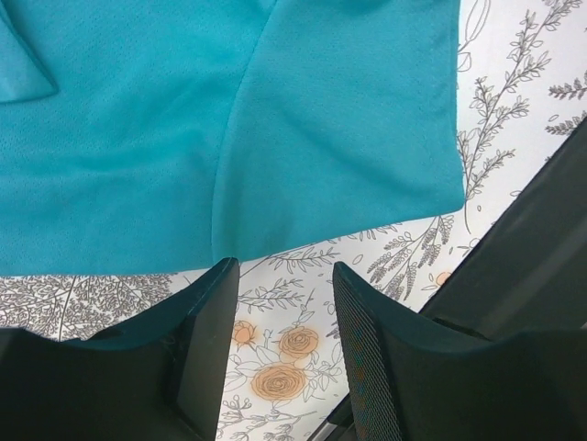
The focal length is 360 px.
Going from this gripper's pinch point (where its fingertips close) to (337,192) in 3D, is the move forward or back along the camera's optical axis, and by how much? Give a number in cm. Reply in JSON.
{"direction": "forward", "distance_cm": 4.0}

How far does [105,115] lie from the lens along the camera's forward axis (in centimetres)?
16.1

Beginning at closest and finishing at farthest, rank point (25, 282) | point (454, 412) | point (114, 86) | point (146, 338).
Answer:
point (454, 412)
point (146, 338)
point (114, 86)
point (25, 282)

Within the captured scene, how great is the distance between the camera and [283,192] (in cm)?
18.8

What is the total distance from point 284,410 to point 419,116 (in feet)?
0.75

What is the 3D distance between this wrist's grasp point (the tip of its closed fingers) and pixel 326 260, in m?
0.07

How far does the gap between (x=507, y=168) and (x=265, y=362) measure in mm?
192

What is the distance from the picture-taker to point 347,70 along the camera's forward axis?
161 mm

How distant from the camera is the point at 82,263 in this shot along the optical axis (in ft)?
0.64

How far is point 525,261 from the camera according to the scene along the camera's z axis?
0.23 meters

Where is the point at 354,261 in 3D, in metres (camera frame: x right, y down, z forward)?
(0.041, 0.022, 0.215)

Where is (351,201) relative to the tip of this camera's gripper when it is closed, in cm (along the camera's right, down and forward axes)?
(3.6, -3.0, 4.3)

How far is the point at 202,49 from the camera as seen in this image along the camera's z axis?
0.503 feet

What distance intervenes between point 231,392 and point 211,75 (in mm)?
212

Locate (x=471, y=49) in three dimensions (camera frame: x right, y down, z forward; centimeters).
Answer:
(8.7, -8.1, 16.6)

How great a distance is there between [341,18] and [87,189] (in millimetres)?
142

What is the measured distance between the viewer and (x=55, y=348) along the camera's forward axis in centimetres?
3.9

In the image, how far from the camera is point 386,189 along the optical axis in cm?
18.8

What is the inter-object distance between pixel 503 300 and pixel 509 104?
134mm

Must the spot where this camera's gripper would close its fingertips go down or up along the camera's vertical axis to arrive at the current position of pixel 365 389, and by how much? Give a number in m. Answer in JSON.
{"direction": "down", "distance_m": 0.021}

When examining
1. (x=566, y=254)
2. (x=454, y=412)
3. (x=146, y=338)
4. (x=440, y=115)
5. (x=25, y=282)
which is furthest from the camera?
(x=566, y=254)

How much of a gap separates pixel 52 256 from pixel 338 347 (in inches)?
7.25

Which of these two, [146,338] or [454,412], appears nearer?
[454,412]

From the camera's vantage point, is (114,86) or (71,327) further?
(71,327)

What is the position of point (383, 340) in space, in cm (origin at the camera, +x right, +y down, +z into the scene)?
(1.9, 2.3, 7.1)

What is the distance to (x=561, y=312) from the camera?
0.25 meters

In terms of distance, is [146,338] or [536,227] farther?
[536,227]
